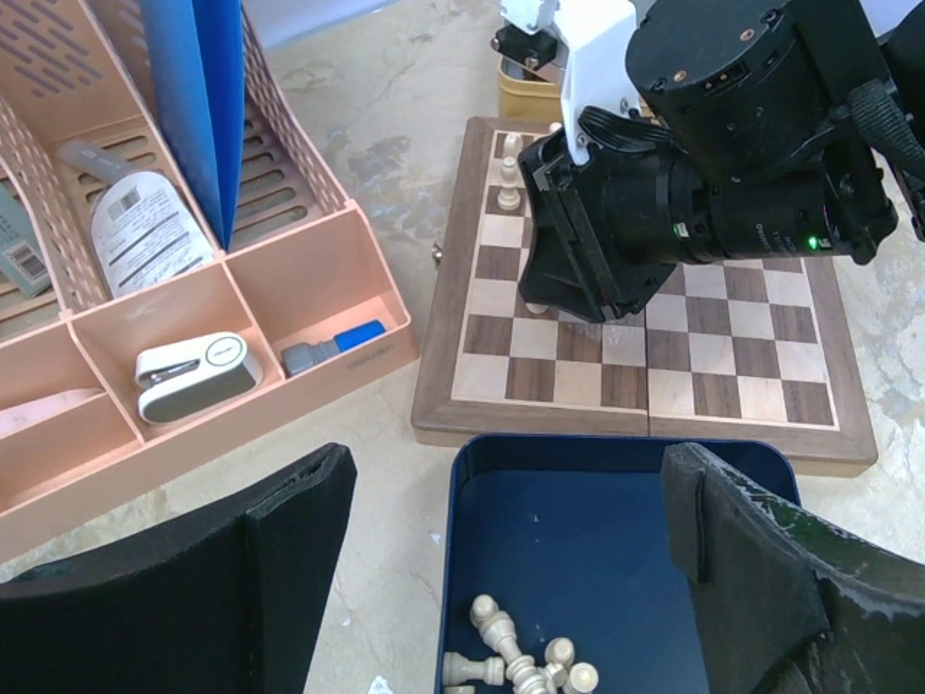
The forward offset of the dark blue tray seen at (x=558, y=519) from the gripper's fingertips along the gripper's pointing direction is 9 centimetres.
The forward offset of the board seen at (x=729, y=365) from the gripper's fingertips along the gripper's pointing direction is 19 centimetres.
Relative to the gripper, the dark blue tray is on the right.
